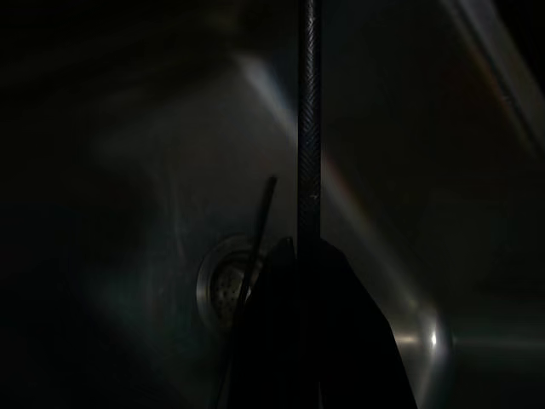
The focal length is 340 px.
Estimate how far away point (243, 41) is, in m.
0.333
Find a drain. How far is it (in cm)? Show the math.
Pixel: (224, 264)
Opposite edges: (207, 328), (230, 237)
Apparent span = √((230 − 207)² + (328 − 237)²) = 94 px
Actual span ≈ 7.8 cm
Depth = focal length × actual span / apparent span = 340 × 7.8 / 94 = 28.2 cm
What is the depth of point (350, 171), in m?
0.367
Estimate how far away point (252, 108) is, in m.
0.345
